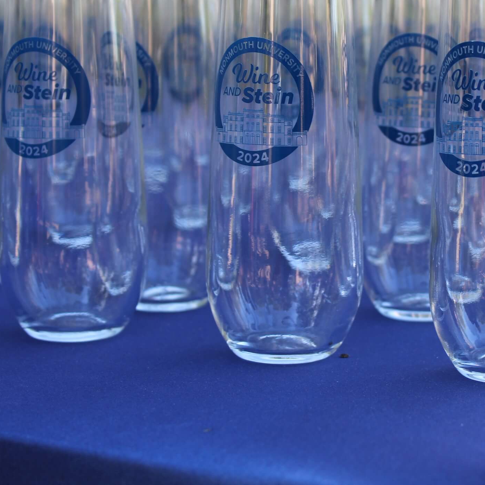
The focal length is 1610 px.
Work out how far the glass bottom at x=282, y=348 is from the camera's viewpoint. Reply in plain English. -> The z-distance from the camera to the glass bottom at x=282, y=348 is 58.4 cm.
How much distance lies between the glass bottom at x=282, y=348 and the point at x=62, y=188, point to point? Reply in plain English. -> The straight-line distance between the glass bottom at x=282, y=348 and the point at x=62, y=188 is 10.3 cm.
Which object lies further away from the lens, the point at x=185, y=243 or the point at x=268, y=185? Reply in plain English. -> Of the point at x=185, y=243 and the point at x=268, y=185, the camera is farther from the point at x=185, y=243.
